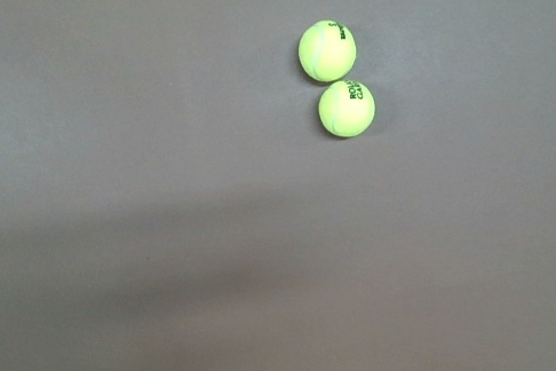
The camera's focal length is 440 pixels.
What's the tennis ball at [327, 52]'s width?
roughly 2.5 inches
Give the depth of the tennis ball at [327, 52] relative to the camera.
roughly 19.6 inches
